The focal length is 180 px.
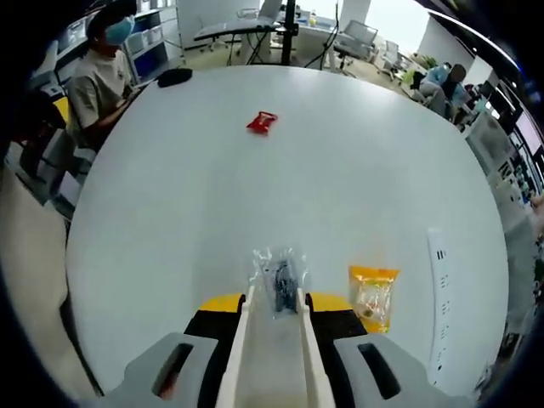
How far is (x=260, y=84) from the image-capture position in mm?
303

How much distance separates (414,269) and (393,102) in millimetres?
437

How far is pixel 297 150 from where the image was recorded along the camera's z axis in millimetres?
226

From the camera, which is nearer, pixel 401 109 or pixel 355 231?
pixel 355 231

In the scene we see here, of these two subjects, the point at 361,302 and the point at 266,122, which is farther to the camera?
the point at 266,122

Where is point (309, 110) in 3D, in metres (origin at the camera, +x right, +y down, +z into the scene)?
(0.059, -0.172, 0.271)

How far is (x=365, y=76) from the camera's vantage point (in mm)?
2171

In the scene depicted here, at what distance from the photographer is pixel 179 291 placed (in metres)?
0.145

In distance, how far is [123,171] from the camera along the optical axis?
0.197 m

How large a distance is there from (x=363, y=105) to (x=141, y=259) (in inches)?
18.16

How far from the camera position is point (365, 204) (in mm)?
201

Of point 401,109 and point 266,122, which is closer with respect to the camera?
point 266,122

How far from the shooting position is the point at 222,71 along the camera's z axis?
334 mm

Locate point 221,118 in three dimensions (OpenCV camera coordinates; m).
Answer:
(-0.084, -0.143, 0.246)

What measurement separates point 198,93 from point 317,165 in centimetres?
28.4

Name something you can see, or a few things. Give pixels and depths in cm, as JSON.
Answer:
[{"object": "white table", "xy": [340, 178], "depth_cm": 21.3}]

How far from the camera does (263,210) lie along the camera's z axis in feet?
0.614

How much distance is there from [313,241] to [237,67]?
1.485 feet
